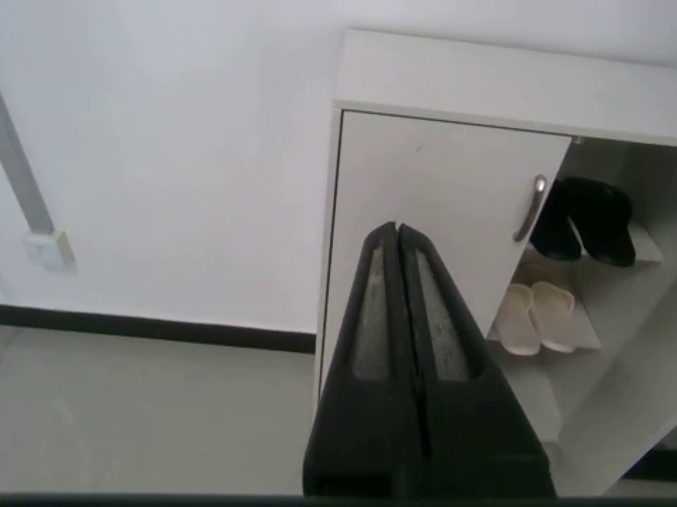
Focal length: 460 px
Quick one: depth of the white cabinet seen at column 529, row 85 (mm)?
I'd estimate 521 millimetres.
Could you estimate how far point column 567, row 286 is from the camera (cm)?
The camera is 85.3 centimetres from point column 567, row 286.
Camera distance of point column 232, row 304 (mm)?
1012 millimetres.
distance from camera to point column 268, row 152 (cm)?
Point column 268, row 152 sits about 77.7 centimetres away.
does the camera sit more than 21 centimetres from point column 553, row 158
yep
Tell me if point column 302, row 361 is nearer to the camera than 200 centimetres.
yep
